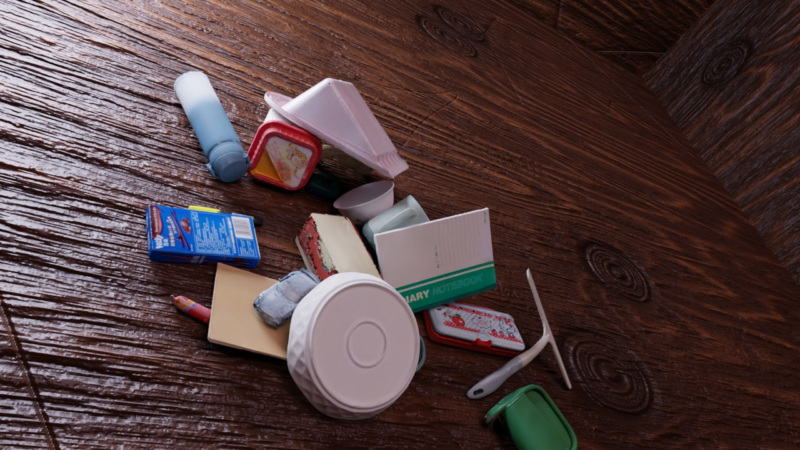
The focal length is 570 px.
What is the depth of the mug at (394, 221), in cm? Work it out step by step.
Edges: (366, 239), (420, 206)
True span across the line of sight ≈ 11.0 cm
Span in the image = √((420 − 366)² + (239 − 206)²) = 63 px
Depth = focal length × true span / span in the image = 570 × 11.0 / 63 = 99.5 cm
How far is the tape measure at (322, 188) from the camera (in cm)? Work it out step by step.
Edges: (309, 180), (338, 194)
True span across the line of sight ≈ 6.1 cm
Span in the image = √((338 − 309)² + (194 − 180)²) = 32 px
Depth = focal length × true span / span in the image = 570 × 6.1 / 32 = 108.7 cm
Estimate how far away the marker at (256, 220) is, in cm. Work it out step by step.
Edges: (190, 205), (262, 223)
True span across the line of sight ≈ 11.8 cm
Span in the image = √((262 − 190)² + (223 − 205)²) = 74 px
Depth = focal length × true span / span in the image = 570 × 11.8 / 74 = 90.9 cm
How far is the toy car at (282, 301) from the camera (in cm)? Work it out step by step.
Edges: (262, 319), (310, 271)
True span across the line of sight ≈ 9.9 cm
Span in the image = √((310 − 262)² + (319 − 271)²) = 68 px
Depth = focal length × true span / span in the image = 570 × 9.9 / 68 = 83.0 cm
